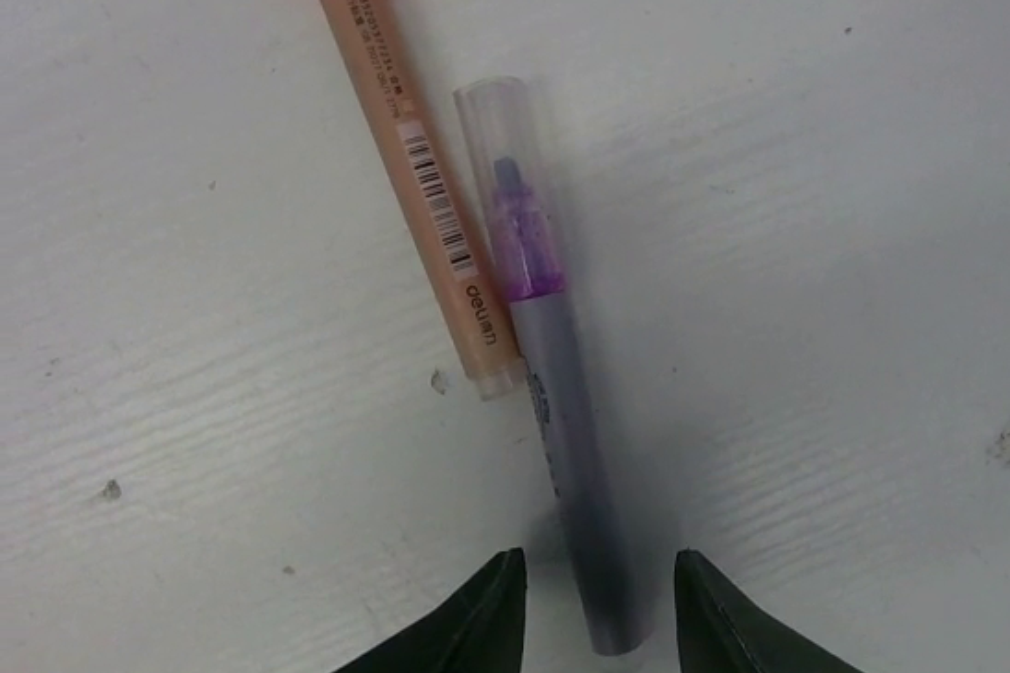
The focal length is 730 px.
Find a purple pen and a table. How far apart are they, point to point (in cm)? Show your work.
Purple pen: pixel (575, 472), depth ≈ 14.6 cm
Table: pixel (885, 251), depth ≈ 14.3 cm
Gap in the image plane ≈ 7.5 cm
Depth gap = 14.6 − 14.3 = 0.3 cm
Total distance = √(gap in the image plane² + depth gap²) = √(7.5² + 0.3²) = 7.5 cm
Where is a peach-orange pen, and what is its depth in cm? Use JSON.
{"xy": [410, 177], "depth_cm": 13.3}
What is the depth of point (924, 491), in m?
0.154
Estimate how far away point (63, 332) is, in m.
0.145
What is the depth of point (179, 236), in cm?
14.1
